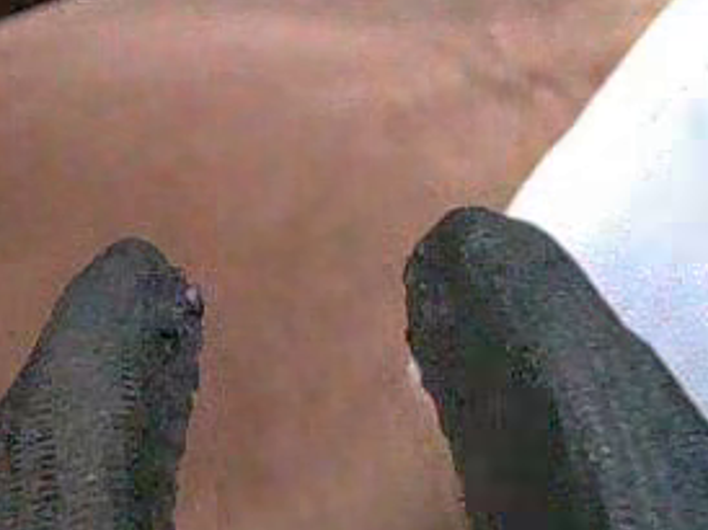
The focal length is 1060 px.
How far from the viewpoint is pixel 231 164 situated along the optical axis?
0.463 meters

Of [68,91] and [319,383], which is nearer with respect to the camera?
[319,383]

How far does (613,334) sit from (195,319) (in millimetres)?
34

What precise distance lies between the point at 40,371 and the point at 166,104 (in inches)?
17.80

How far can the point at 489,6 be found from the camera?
543 mm

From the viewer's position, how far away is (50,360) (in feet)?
0.245

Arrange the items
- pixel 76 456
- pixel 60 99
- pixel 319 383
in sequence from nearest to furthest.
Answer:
pixel 76 456
pixel 319 383
pixel 60 99

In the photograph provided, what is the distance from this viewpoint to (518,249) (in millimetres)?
90

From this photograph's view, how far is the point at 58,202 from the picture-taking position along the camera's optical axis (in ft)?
1.524

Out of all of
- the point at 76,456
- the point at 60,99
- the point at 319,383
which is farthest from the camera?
the point at 60,99

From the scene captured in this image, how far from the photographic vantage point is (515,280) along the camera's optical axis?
0.279 ft

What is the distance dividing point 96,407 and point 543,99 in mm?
428

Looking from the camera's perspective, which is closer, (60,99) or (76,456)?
(76,456)

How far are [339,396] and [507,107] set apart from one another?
167mm

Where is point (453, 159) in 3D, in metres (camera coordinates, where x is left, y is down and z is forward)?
(-0.041, -0.045, 0.451)

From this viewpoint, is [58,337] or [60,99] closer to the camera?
[58,337]

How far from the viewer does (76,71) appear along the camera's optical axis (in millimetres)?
569

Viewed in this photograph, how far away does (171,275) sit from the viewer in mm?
88

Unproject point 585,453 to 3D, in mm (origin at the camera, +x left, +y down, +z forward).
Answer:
(-14, 12, 68)

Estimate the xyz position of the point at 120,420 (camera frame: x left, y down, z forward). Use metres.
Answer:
(0.016, 0.010, 0.070)

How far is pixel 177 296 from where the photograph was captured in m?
0.088

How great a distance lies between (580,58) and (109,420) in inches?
18.06

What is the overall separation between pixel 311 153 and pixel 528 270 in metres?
0.377
